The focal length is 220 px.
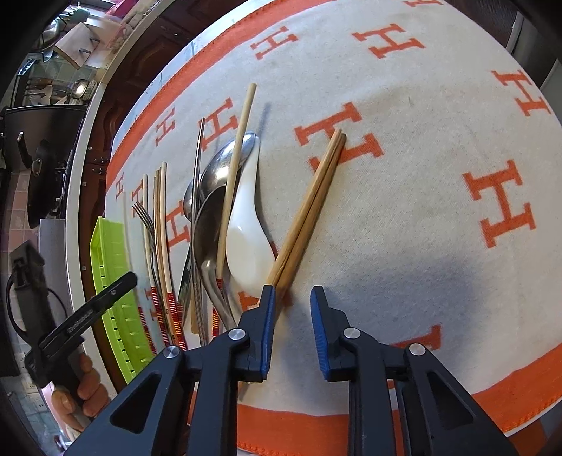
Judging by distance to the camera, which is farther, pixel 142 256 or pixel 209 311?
pixel 142 256

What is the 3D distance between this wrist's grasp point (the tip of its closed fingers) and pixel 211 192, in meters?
0.086

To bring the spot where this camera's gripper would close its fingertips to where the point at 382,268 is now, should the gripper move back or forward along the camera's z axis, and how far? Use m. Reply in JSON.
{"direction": "back", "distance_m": 0.028}

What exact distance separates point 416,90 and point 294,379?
0.198m

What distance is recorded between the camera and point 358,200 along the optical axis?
107 millimetres

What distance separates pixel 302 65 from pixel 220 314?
0.187 meters

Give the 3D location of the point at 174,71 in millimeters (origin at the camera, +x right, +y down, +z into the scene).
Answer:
(-175, -255, 215)

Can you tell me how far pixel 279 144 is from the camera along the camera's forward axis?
0.129 meters

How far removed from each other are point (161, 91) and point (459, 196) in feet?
1.241

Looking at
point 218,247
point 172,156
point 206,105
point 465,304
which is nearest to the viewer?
point 465,304

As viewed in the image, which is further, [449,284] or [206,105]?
[206,105]

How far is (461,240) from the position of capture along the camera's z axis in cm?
8.2

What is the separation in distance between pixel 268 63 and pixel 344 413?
270 mm

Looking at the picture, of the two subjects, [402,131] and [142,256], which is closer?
[402,131]

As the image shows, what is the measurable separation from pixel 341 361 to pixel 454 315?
0.070 m

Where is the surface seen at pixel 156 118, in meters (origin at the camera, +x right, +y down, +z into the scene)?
(-0.185, -0.169, 0.220)

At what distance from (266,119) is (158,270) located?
0.576 feet

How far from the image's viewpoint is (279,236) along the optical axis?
0.128 meters

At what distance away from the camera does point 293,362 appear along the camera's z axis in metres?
0.124

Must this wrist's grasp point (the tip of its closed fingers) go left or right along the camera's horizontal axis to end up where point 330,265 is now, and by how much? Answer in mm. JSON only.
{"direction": "right", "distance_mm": 21}

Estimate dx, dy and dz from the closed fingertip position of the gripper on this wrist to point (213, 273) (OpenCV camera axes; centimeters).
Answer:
(-5.2, -1.5, 0.6)

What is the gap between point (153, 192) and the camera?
0.206 metres

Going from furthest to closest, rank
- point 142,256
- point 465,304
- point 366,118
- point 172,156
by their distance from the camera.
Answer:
point 142,256, point 172,156, point 366,118, point 465,304

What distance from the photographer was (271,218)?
131mm

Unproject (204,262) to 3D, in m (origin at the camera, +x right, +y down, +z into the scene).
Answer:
(-0.057, 0.015, 0.135)

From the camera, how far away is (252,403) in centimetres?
14.3

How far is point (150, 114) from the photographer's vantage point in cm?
23.4
